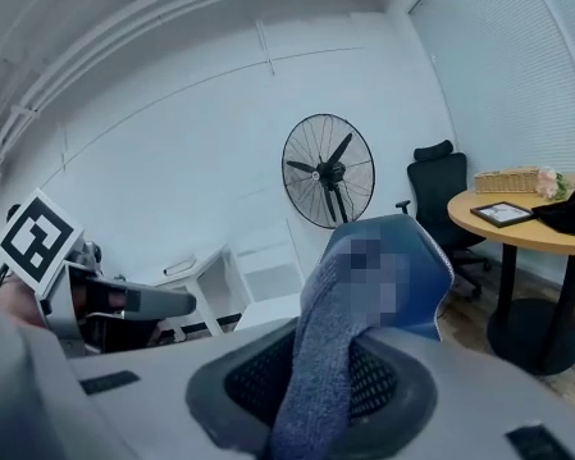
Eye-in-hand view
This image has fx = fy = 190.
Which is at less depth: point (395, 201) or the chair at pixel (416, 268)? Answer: chair at pixel (416, 268)
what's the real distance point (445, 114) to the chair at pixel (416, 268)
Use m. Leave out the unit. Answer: 1.60
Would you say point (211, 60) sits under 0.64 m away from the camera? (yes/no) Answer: No.
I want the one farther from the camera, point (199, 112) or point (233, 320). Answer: point (233, 320)
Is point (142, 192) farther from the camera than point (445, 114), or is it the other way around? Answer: point (142, 192)
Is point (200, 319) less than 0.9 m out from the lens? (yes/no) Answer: No.
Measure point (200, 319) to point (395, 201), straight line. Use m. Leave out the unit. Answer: 2.12
